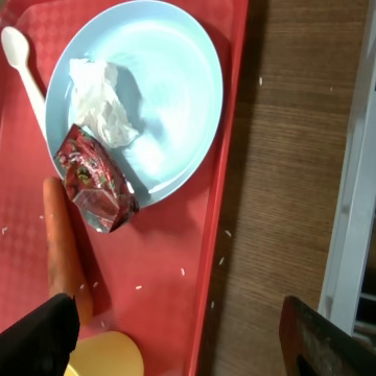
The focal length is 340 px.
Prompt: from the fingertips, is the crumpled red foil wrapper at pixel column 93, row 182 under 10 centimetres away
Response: No.

